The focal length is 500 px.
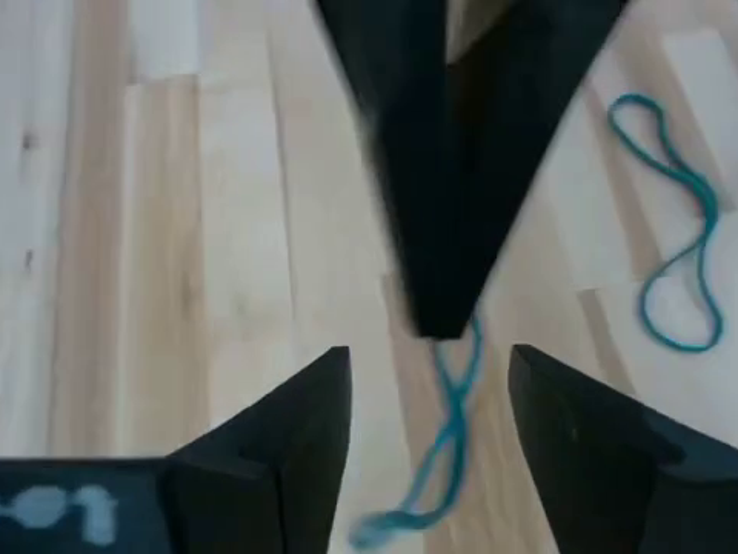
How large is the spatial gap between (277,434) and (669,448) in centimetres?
5.1

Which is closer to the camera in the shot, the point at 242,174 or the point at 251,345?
the point at 251,345

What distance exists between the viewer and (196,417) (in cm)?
22.9

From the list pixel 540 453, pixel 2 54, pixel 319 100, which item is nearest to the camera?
pixel 540 453

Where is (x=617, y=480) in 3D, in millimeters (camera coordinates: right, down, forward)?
(33, 27, 65)

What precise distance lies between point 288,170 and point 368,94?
0.679 feet

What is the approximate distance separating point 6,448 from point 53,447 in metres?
0.022

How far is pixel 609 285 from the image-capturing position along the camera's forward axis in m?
0.229

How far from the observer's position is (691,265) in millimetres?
228

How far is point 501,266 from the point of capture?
0.238 m

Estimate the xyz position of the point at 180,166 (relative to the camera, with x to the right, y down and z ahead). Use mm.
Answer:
(-104, -61, 280)

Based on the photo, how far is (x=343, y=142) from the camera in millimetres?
274

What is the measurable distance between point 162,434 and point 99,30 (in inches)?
10.25

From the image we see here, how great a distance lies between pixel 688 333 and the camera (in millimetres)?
217

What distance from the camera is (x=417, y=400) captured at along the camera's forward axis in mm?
221

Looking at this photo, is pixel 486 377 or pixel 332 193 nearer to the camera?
pixel 486 377

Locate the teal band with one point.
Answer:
(454, 414)

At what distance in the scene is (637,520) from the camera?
0.200 feet
